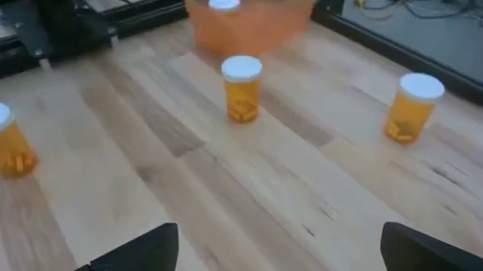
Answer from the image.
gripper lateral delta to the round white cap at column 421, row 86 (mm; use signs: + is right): 170
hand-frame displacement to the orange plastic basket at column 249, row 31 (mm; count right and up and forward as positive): (-12, 84, 414)
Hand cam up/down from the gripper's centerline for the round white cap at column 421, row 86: up
